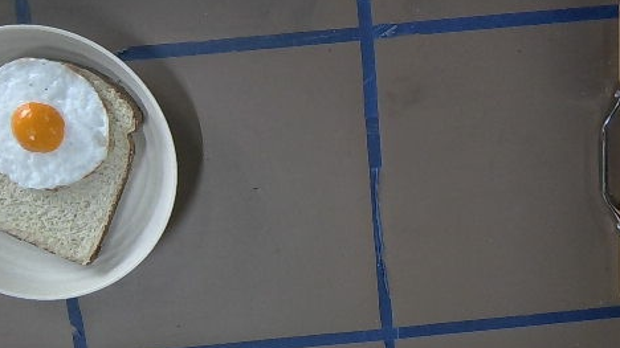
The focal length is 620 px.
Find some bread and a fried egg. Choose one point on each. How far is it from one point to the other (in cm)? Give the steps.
Bread: pixel (66, 220), depth ~ 45.1 cm
Fried egg: pixel (43, 122), depth ~ 42.6 cm
Gap in the image plane ~ 7.0 cm
Depth gap = 45.1 - 42.6 = 2.5 cm
Total distance = sqrt(gap in the image plane**2 + depth gap**2) = sqrt(7.0**2 + 2.5**2) = 7.4 cm
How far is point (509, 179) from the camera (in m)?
0.475
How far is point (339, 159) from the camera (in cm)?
46.7
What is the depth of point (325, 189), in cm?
47.1
